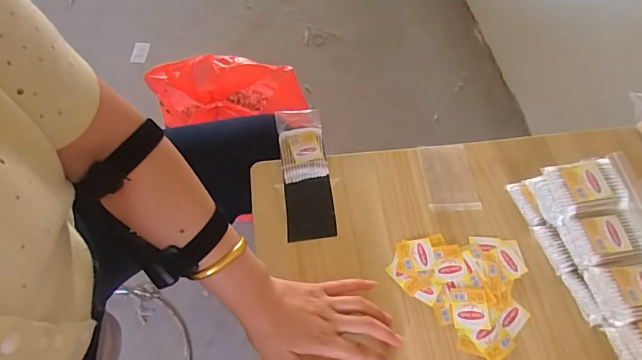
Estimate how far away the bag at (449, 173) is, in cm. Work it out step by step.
Edges: (441, 146), (456, 211)
Real span ≈ 9.2 cm
Span in pixels = √((456 − 441)² + (211 − 146)²) = 67 px
Focal length ≈ 420 px
Depth = focal length × real span / span in pixels = 420 × 9.2 / 67 = 57.7 cm
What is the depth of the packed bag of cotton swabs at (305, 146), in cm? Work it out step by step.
Edges: (295, 110), (307, 179)
Real span ≈ 9.9 cm
Span in pixels = √((307 − 295)² + (179 − 110)²) = 70 px
Depth = focal length × real span / span in pixels = 420 × 9.9 / 70 = 59.4 cm
